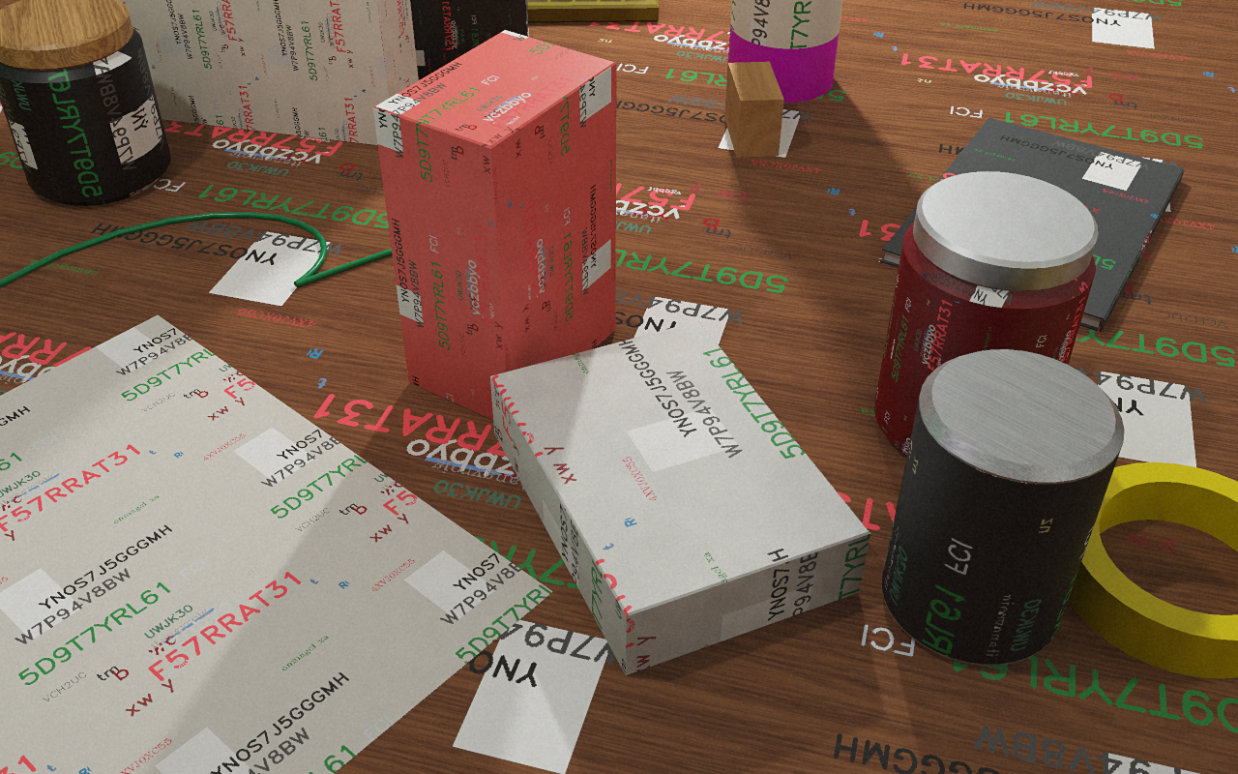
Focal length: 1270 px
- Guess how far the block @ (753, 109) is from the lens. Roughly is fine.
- 81 cm
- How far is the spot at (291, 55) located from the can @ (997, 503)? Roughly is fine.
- 55 cm
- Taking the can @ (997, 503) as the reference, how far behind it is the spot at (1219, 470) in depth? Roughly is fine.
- 15 cm
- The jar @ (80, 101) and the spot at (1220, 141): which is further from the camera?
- The spot at (1220, 141)
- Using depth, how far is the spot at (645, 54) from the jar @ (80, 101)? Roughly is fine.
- 40 cm
